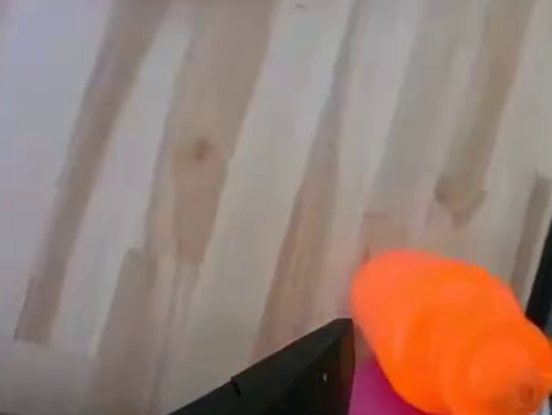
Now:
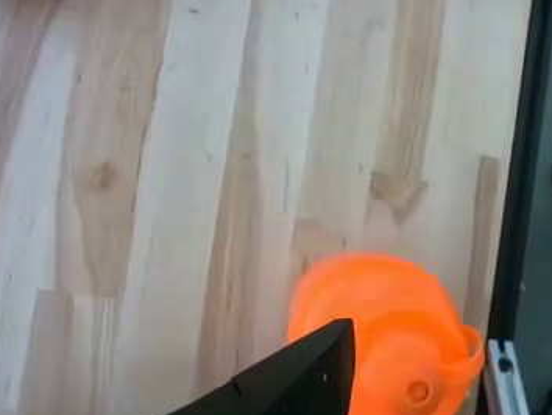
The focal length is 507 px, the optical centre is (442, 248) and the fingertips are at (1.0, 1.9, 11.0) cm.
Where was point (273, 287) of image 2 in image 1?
[337, 271]
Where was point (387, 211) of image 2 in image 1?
[447, 214]
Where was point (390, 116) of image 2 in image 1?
[462, 126]
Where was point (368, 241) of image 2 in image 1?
[427, 239]
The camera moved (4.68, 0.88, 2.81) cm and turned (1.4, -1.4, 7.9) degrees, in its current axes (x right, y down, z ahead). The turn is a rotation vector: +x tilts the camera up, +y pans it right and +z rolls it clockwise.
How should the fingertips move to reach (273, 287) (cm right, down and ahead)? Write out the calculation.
Same point in image 1: (337, 271)
Lens distortion: small
Corrected for the turn = (337, 271) rotated by (-1.4, 1.4, -7.9) degrees = (355, 297)
Parallax in x = 355 − 273 = 82 px
Pixels from centre = 355 − 442 = -87 px
Depth = (focal length × move right − pixels from centre × move ahead) ÷ parallax = (507 × 4.68 − (-87) × 2.81) ÷ 82 = (2372.76 − (-244.47)) ÷ 82 = 2617.23 ÷ 82 = 31.9 cm
Right of the camera = (x − centre x) × depth ÷ focal length = (273 − 442) × 31.9 ÷ 507 = -10.6 cm
Down from the camera = (y − centre y) × depth ÷ focal length = (287 − 248) × 31.9 ÷ 507 = 2.5 cm
From the fingertips = (right, down, depth) − fingertips = (-10.6, 2.5, 31.9) − (1.0, 1.9, 11.0) = (-11.6, 0.6, 20.9) cm
Between the fingers? no
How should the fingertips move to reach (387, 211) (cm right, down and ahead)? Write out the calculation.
Same point in image 1: (447, 214)
Lens distortion: small
Corrected for the turn = (447, 214) rotated by (-1.4, 1.4, -7.9) degrees = (455, 225)
Parallax in x = 455 − 387 = 68 px
Pixels from centre = 455 − 442 = 13 px
Depth = (focal length × move right − pixels from centre × move ahead) ÷ parallax = (507 × 4.68 − 13 × 2.81) ÷ 68 = (2372.76 − 36.53) ÷ 68 = 2336.23 ÷ 68 = 34.4 cm
Right of the camera = (x − centre x) × depth ÷ focal length = (387 − 442) × 34.4 ÷ 507 = -3.7 cm
Down from the camera = (y − centre y) × depth ÷ focal length = (211 − 248) × 34.4 ÷ 507 = -2.5 cm
From the fingertips = (right, down, depth) − fingertips = (-3.7, -2.5, 34.4) − (1.0, 1.9, 11.0) = (-4.7, -4.4, 23.4) cm
Between the fingers? no
